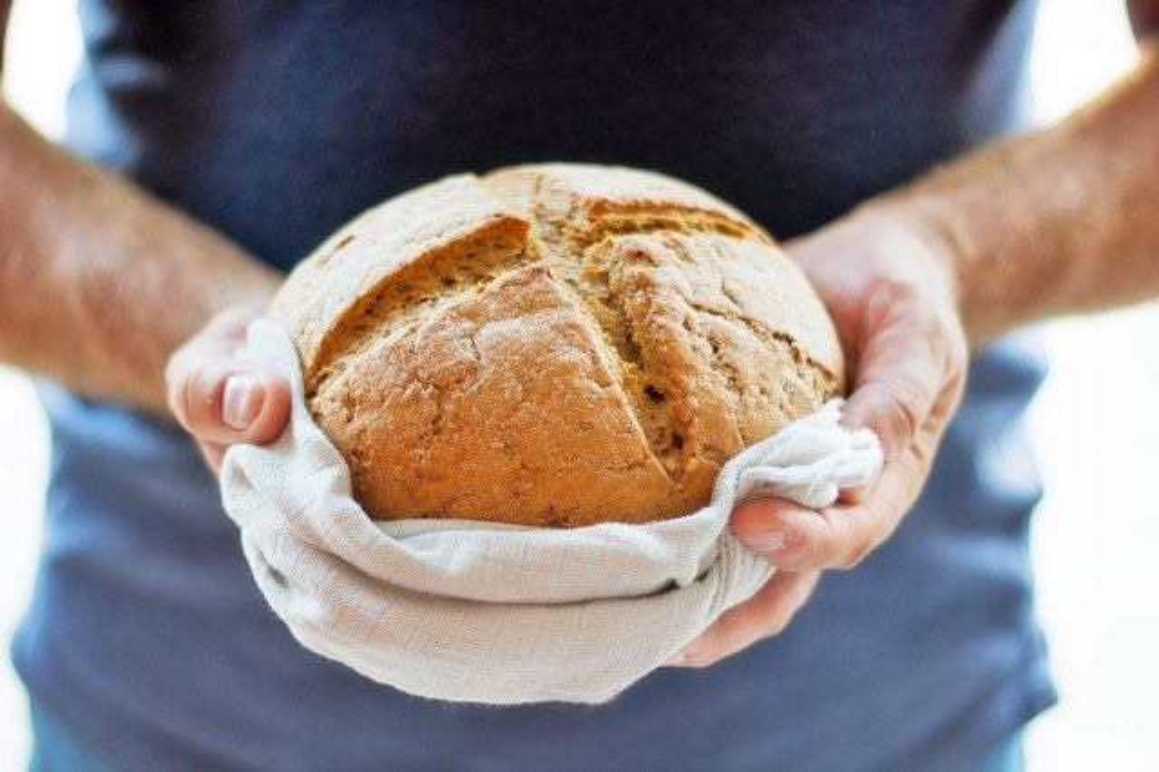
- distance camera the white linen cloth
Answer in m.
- About 0.586 metres.
